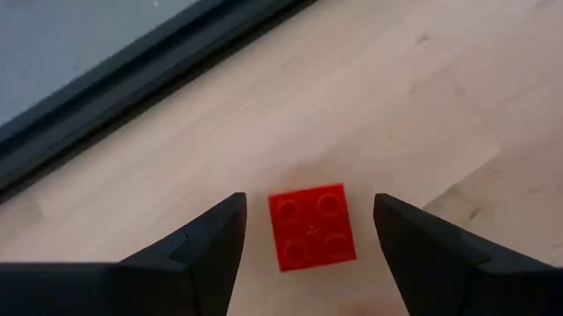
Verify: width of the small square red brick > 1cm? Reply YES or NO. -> YES
